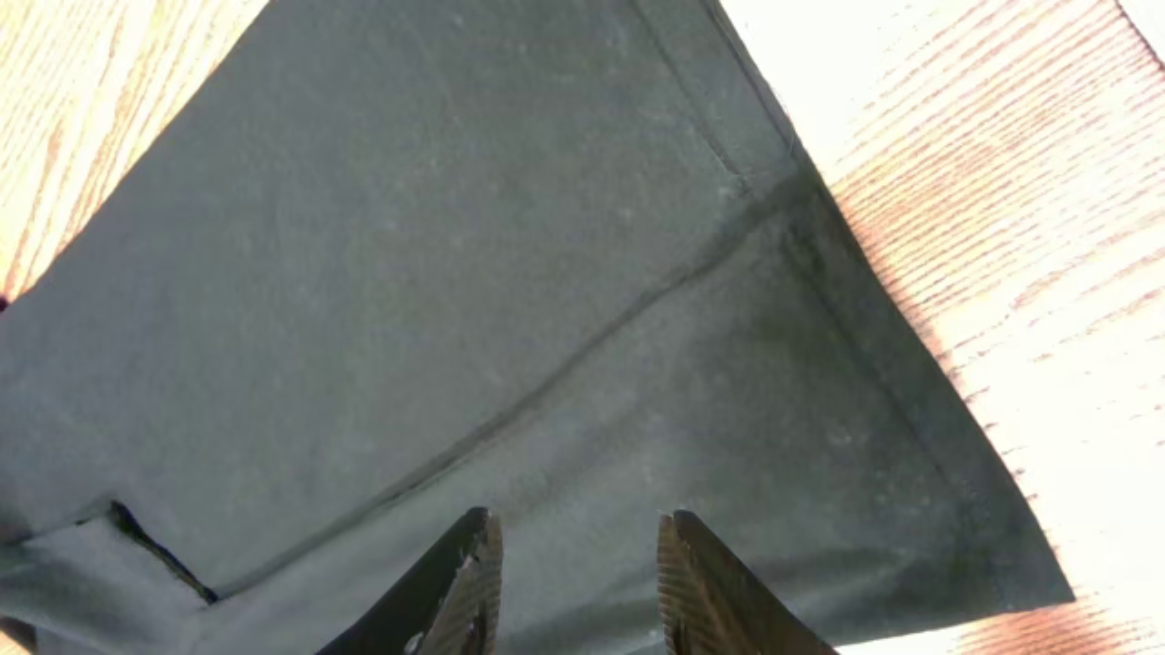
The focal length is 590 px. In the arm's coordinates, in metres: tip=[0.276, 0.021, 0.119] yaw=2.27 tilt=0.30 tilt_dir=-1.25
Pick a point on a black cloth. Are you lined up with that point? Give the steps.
Black cloth: at (463, 279)
Spot straight below the gripper: (680, 315)
Error right in the image ≈ -0.086 m
Error up in the image ≈ 0.006 m
Image right, in the arm's axes = (cos(yaw), sin(yaw)) = (cos(2.27), sin(2.27)) = (-0.644, 0.765)
Image up, in the arm's axes = (-sin(yaw), cos(yaw)) = (-0.765, -0.644)
Move = error right × image right + error up × image up = -0.086 × (-0.644, 0.765) + 0.006 × (-0.765, -0.644) = (0.051, -0.070) m
New position = tip + move = (0.276, 0.021) + (0.051, -0.070) = (0.327, -0.049) m
Distance to move = √(0.051² + (-0.070)²) = 0.087 m
Lined up (within 0.02 m)? 0.087 ≥ 0.02, so no
